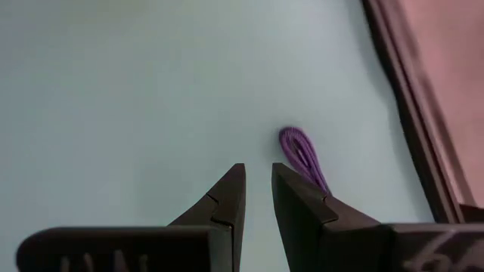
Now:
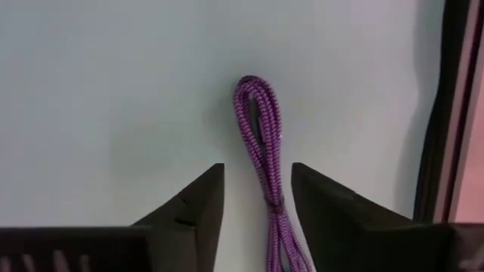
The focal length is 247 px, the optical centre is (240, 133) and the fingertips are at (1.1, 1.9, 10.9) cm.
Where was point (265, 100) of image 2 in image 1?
[302, 140]
